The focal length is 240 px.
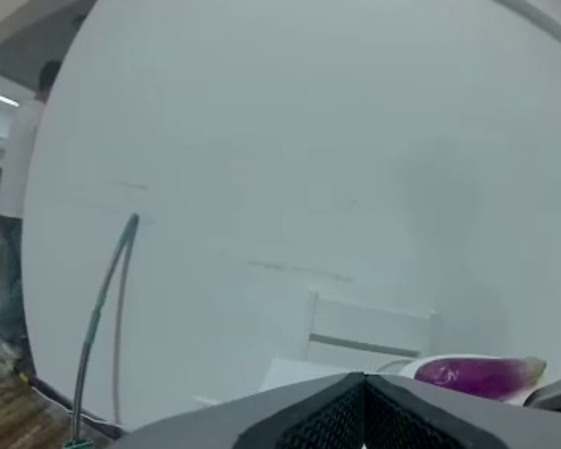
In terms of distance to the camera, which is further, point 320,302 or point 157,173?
point 157,173

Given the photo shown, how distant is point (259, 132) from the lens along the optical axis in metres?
0.66

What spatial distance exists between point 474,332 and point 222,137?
924 millimetres

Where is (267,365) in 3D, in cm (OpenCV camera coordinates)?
(-5.7, 39.1, 62.2)

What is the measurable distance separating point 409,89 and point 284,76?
0.36 m

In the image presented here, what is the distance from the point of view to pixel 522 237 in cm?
47.9

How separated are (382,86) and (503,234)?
56.3 centimetres

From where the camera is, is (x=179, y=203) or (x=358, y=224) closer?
(x=358, y=224)

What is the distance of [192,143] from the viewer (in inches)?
27.55

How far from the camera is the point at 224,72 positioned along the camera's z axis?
0.69 meters

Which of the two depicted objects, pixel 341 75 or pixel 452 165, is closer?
pixel 452 165

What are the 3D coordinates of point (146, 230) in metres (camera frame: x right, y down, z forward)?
(-0.398, 0.011, 0.718)

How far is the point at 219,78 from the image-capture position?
0.70 m

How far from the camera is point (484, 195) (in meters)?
0.52

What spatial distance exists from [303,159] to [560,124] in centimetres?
93.9

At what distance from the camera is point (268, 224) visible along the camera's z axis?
64.1cm

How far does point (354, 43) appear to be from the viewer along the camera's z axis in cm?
62.2

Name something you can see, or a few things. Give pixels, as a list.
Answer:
- eggplant [474, 373]
